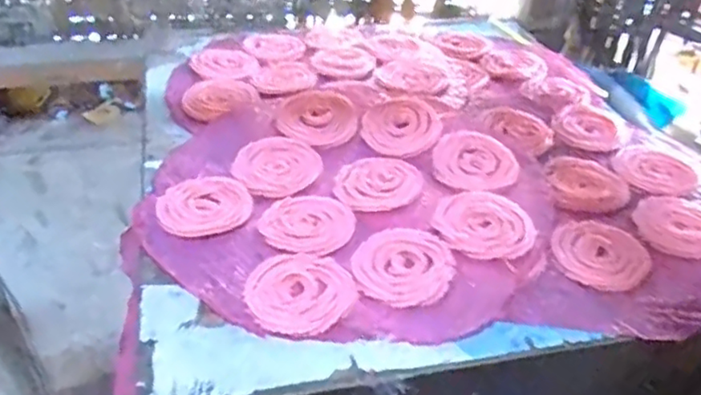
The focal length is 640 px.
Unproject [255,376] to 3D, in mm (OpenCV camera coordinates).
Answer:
(-62, 116, 414)

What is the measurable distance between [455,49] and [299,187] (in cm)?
35.5

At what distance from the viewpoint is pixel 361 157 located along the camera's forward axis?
619mm

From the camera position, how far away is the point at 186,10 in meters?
1.064

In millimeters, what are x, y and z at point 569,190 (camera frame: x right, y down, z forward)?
(204, -6, 595)

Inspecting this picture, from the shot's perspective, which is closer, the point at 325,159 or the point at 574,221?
the point at 574,221

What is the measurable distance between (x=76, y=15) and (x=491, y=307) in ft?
2.966

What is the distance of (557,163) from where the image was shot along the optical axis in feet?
2.055

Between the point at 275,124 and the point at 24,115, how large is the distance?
0.610 metres

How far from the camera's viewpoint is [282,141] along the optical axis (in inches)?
24.45

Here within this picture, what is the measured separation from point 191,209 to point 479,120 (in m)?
0.308

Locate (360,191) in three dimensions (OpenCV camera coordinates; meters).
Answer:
(0.009, -0.005, 0.567)

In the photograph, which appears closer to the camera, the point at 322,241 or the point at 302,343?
the point at 302,343

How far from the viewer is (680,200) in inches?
22.81

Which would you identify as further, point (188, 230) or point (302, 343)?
point (188, 230)

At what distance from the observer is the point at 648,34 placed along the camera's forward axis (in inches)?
39.06

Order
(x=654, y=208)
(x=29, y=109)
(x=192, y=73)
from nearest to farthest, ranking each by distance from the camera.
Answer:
(x=654, y=208) → (x=192, y=73) → (x=29, y=109)

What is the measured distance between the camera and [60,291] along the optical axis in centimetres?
119.9

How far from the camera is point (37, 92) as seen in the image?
1011 millimetres

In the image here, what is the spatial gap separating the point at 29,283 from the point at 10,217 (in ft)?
0.537

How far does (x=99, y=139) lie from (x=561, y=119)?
715 millimetres

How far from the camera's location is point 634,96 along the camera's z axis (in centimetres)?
101.8

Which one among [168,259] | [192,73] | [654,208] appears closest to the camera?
[168,259]
